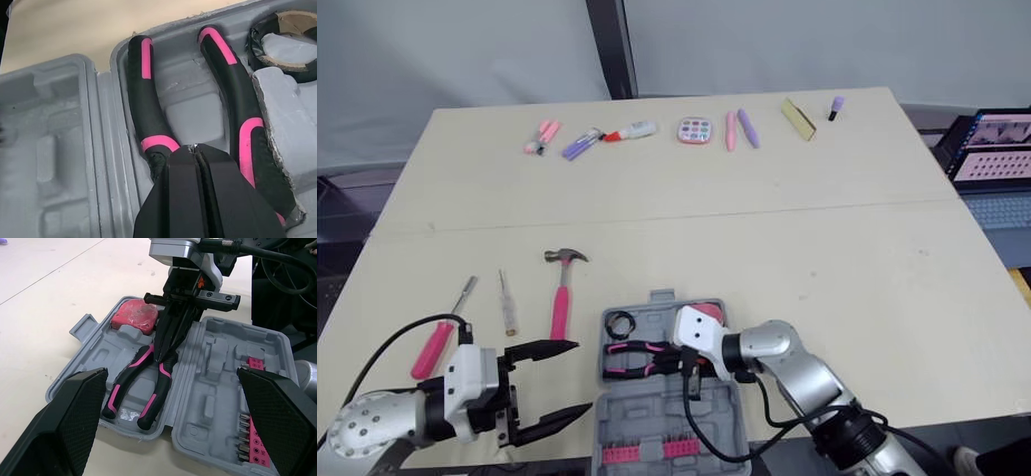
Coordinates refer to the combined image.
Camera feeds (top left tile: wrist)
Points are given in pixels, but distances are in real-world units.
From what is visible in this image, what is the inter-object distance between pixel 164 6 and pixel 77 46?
0.074 m

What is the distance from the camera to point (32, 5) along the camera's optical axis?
0.265 metres

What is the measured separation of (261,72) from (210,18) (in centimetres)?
4.4

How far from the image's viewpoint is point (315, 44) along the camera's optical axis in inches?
5.93

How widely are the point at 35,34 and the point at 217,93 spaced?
16.7 centimetres

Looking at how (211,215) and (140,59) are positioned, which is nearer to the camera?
(211,215)

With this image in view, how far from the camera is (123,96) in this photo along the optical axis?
0.143 metres

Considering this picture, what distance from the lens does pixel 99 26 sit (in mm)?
227

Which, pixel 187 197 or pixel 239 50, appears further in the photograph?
pixel 239 50

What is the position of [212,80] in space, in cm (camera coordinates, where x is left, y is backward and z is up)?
(-3.0, -15.9, 2.1)

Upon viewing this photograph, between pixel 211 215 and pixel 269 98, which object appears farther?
pixel 269 98

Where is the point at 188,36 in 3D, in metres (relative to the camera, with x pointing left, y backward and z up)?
(-0.016, -0.158, 0.045)

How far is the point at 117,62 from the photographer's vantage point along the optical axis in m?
0.152

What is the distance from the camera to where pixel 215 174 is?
2.86 inches

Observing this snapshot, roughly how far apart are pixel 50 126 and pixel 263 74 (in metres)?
0.112

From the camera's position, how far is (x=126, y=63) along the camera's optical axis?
155mm

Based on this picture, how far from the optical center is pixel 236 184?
69mm
